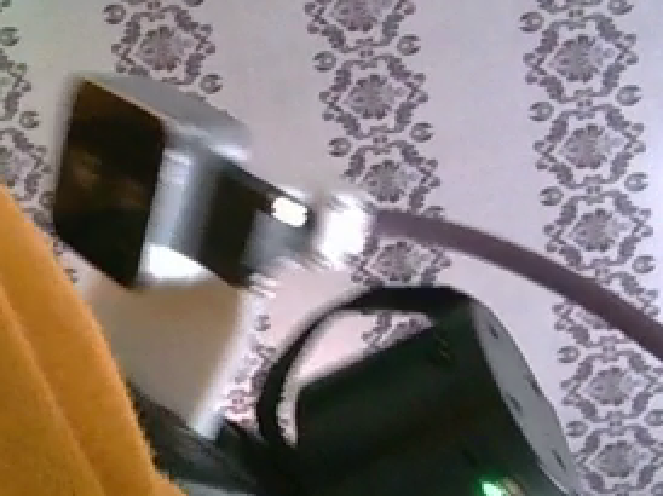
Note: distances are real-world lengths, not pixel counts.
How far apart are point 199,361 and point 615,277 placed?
0.530 meters

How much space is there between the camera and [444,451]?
25.5 centimetres

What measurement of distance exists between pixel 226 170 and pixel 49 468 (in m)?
0.143

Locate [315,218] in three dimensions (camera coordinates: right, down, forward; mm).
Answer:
(-4, -7, 215)

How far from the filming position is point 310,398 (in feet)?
0.889

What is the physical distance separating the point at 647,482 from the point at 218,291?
0.615 meters

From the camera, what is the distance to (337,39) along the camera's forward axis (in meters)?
0.644

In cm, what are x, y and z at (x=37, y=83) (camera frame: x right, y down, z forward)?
(-20.6, -11.6, 64.5)

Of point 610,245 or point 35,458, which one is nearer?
point 35,458

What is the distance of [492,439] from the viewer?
9.96 inches

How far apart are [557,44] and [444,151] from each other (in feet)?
0.325

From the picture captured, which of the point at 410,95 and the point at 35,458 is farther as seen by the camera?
the point at 410,95

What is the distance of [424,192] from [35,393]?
616mm

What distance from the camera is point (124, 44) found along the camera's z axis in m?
0.639

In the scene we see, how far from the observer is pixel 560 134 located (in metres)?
0.668

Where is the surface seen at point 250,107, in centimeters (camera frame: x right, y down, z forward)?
(-5.7, -9.7, 65.6)

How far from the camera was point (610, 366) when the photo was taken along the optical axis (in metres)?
0.722

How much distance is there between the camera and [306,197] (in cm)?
21.3

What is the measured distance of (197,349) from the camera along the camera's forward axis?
22.1cm

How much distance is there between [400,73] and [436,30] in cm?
3.6
